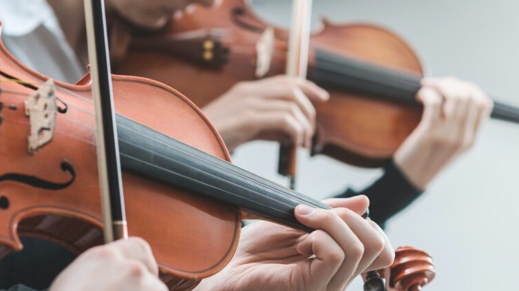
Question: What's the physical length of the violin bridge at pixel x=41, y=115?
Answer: Roughly 4.1 cm at its longest.

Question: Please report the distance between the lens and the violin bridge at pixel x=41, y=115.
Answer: That's 64.9 cm.

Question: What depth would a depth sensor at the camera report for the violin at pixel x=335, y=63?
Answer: About 113.2 cm.

